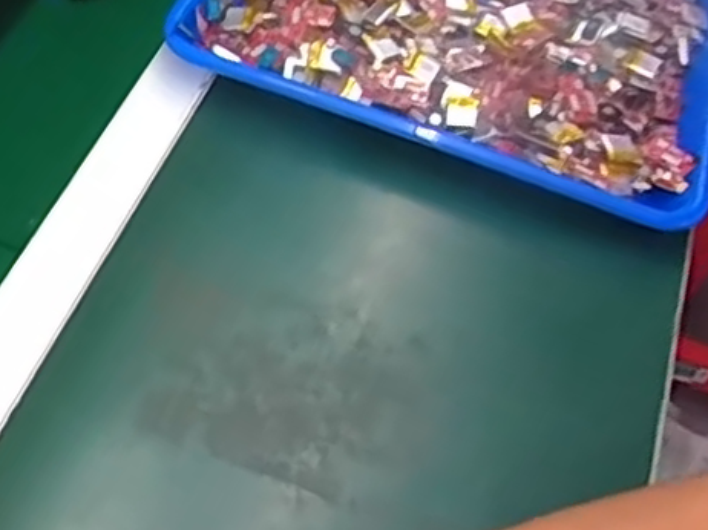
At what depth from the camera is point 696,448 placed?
3.362 feet

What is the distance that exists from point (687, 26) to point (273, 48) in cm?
27.8

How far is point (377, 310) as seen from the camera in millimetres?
493

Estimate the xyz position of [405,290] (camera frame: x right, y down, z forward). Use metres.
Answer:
(0.026, 0.013, 0.499)

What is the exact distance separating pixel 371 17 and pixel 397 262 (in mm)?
172

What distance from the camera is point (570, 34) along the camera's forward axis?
607 mm

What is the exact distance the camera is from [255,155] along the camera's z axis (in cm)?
54.8

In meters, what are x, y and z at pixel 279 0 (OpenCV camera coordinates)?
(-0.046, -0.167, 0.575)

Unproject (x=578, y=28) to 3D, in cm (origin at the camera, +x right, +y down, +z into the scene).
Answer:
(14.3, -15.2, 60.6)

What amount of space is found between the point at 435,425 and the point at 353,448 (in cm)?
4.4

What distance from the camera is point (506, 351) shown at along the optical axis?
0.501m

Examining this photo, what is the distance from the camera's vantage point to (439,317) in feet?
1.630

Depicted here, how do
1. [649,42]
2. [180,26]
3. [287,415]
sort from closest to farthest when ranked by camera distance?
[287,415] < [180,26] < [649,42]

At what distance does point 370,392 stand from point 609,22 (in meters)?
0.299

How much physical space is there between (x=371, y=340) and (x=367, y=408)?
36mm

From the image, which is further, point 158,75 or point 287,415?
point 158,75

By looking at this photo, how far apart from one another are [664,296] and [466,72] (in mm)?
172

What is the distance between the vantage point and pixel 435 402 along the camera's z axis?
479 millimetres

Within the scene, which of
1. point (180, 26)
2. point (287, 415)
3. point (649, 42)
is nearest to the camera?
point (287, 415)

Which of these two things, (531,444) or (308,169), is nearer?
(531,444)

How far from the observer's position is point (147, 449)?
1.472ft

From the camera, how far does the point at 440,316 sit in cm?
49.7

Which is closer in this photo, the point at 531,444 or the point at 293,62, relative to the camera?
the point at 531,444
